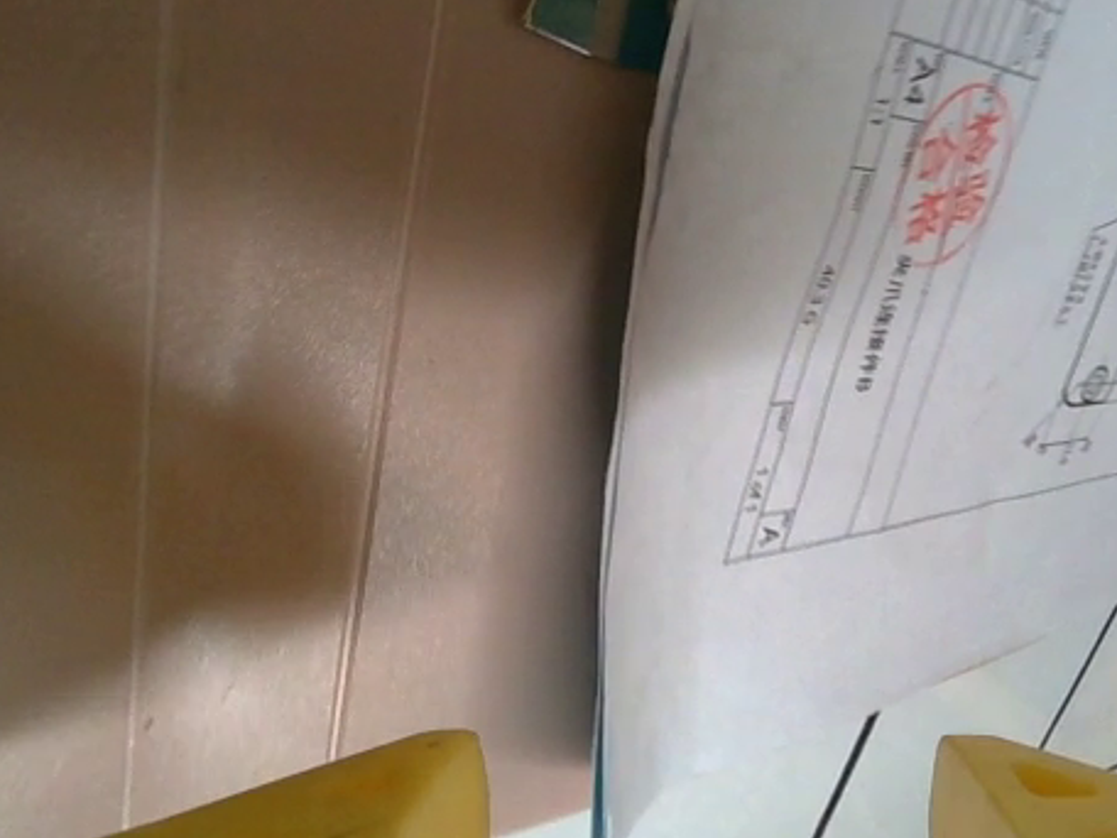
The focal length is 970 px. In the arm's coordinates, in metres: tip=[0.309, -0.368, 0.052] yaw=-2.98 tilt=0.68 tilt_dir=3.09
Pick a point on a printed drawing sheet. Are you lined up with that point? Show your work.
Printed drawing sheet: at (1027, 126)
Where the gripper would land if it went straight down: (518, 575)
Gap right in the picture ≈ 0.084 m
Gap up in the picture ≈ 0.040 m
Picture right, in the arm's axes = (cos(yaw), sin(yaw)) = (cos(-2.98), sin(-2.98)) = (-0.987, -0.161)
Picture up, in the arm's axes = (-sin(yaw), cos(yaw)) = (0.161, -0.987)
Move = gap right * picture right + gap up * picture up = 0.084 * (-0.987, -0.161) + 0.040 * (0.161, -0.987) = (-0.076, -0.053) m
Target = tip + move = (0.309, -0.368) + (-0.076, -0.053) = (0.233, -0.421) m
Distance to move = sqrt((-0.076)^2 + (-0.053)^2) = 0.093 m
Lined up (within 0.02 m)? 0.093 >= 0.02, so no
